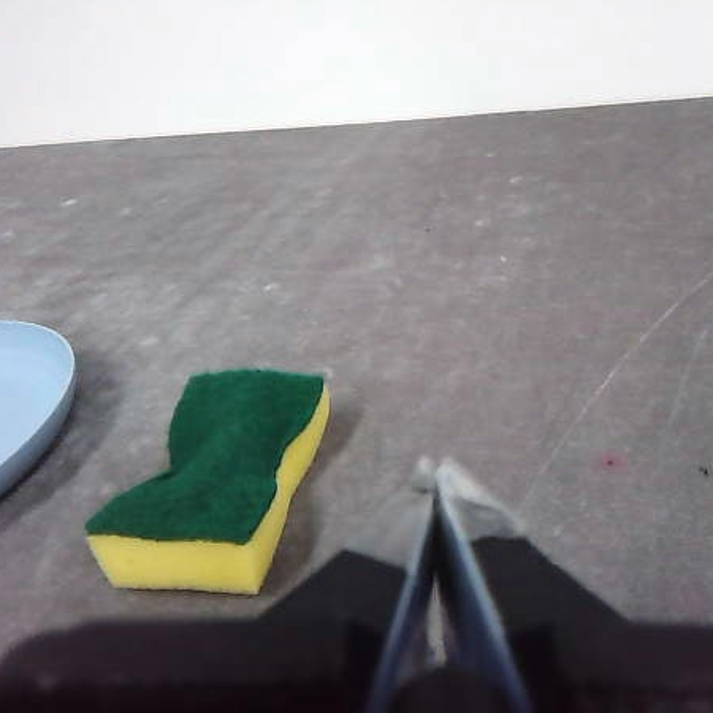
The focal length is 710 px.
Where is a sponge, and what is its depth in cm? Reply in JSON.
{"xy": [200, 525], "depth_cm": 26.5}
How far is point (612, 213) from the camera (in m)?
0.513
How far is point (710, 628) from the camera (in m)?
0.059
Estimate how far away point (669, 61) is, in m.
0.700
